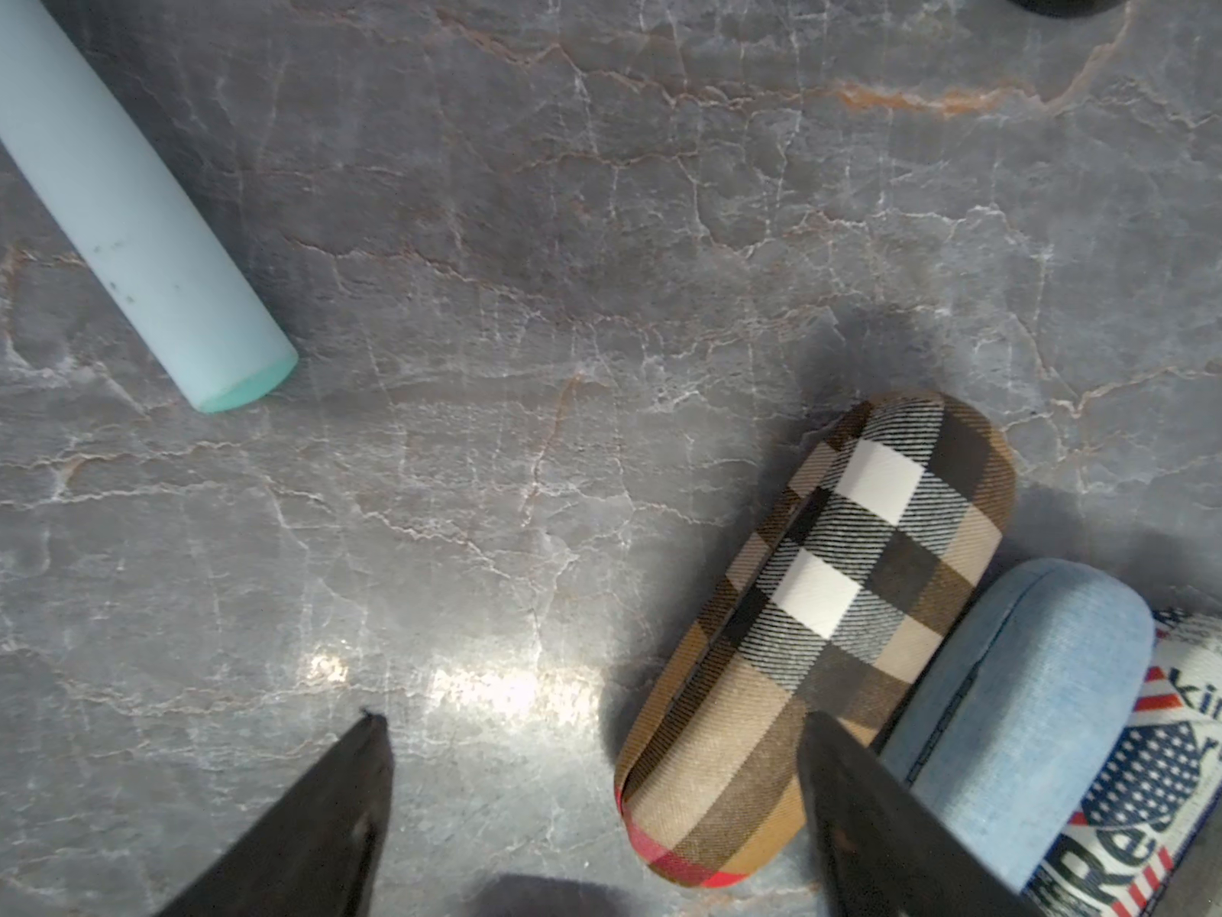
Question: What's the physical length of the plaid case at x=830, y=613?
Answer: 154 millimetres

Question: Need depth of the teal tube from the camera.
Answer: 105 millimetres

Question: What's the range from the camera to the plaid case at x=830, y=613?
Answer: 136 millimetres

